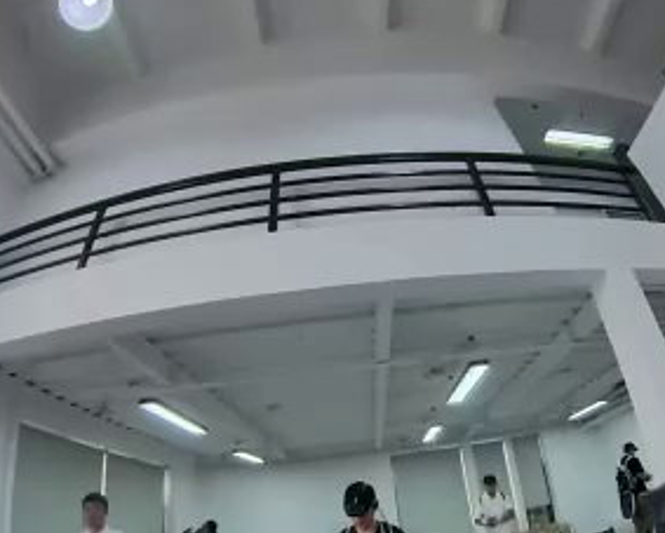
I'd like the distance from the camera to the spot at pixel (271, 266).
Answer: 83.7 inches.
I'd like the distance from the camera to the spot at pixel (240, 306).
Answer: 81.5 inches.
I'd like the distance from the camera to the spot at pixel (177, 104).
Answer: 148.9 inches.
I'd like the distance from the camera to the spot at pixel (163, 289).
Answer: 83.6 inches.
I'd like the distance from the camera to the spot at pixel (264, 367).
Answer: 123.8 inches.
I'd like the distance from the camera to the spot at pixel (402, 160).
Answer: 110.3 inches.
